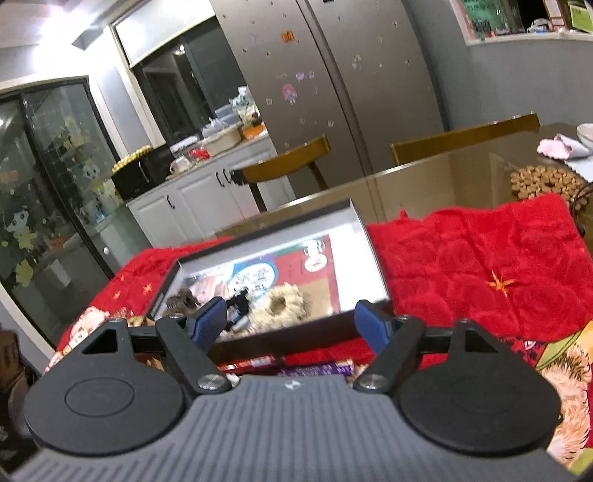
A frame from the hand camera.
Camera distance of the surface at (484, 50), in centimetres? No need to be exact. The depth is 70 cm.
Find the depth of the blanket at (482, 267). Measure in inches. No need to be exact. The camera is 9 in from the blanket at (482, 267).
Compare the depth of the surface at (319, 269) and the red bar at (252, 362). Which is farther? The surface at (319, 269), it's more distant.
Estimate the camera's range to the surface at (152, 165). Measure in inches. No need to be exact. I'd say 75 in.
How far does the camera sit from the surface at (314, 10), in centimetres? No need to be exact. Approximately 103 cm.
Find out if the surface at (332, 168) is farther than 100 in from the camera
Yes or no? No.
